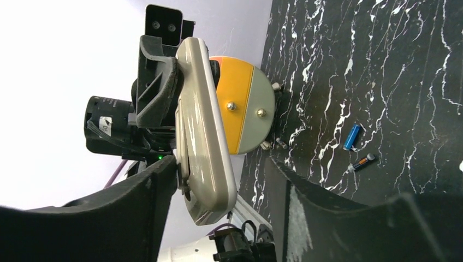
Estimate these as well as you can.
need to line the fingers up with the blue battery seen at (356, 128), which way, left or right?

Right for the blue battery seen at (356, 128).

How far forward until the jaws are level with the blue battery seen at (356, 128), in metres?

I'd say 0.157 m.

